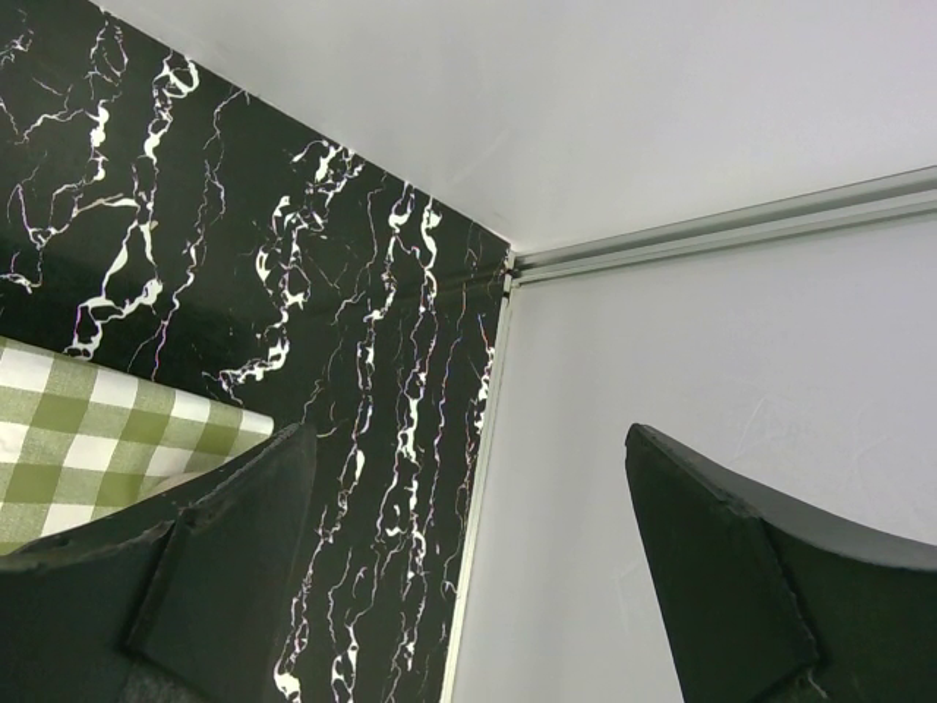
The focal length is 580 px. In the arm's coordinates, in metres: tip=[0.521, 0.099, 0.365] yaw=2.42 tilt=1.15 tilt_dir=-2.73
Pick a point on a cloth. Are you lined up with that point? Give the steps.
Cloth: pixel (92, 435)
Where the gripper would land if lowered vertically: (141, 425)
Error right in the image ≈ -0.027 m
Error up in the image ≈ -0.005 m
Image right, in the arm's axes = (cos(yaw), sin(yaw)) = (cos(2.42), sin(2.42)) = (-0.751, 0.661)
Image up, in the arm's axes = (-sin(yaw), cos(yaw)) = (-0.661, -0.751)
Move = error right × image right + error up × image up = -0.027 × (-0.751, 0.661) + (-0.005) × (-0.661, -0.751) = (0.024, -0.014) m
New position = tip + move = (0.521, 0.099) + (0.024, -0.014) = (0.545, 0.085) m
Distance to move = √(0.024² + (-0.014)²) = 0.028 m
Lined up (within 0.02 m)? 0.028 ≥ 0.02, so no
